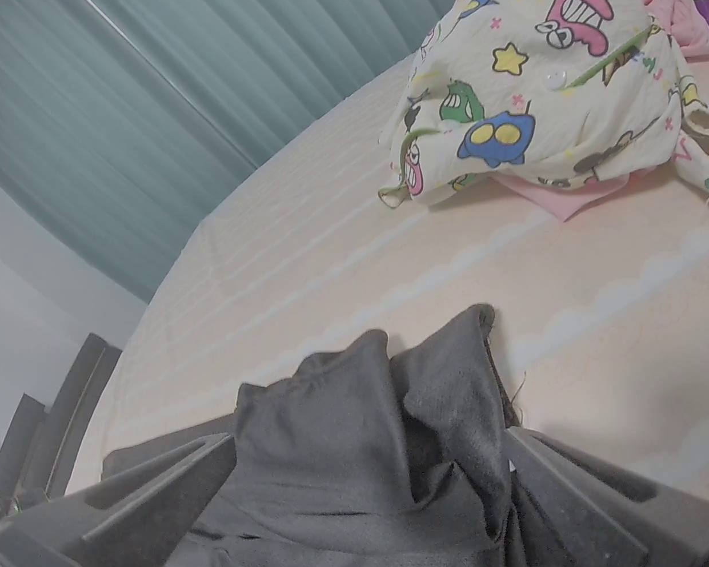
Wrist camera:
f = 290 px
**Question:** Guess how far pixel (474,139) is from the lens. (Unit: mm)
**Answer:** 154 millimeters

**Question:** Tell me whether pixel (331,122) is closer to the camera than pixel (458,126). Return a boolean.
**Answer:** False

**Question:** What distance separates pixel (240,553) from the camera? (Unit: mm)
**Answer:** 131 millimeters

**Question:** Estimate the distance between the camera and pixel (113,303). (Unit: mm)
**Answer:** 1968 millimeters

**Question:** distance from camera to pixel (213,65)? (Unit: mm)
**Answer:** 1149 millimeters

**Question:** Calculate the distance from pixel (331,122) to pixel (458,126). (Unit: mm)
**Answer:** 779 millimeters

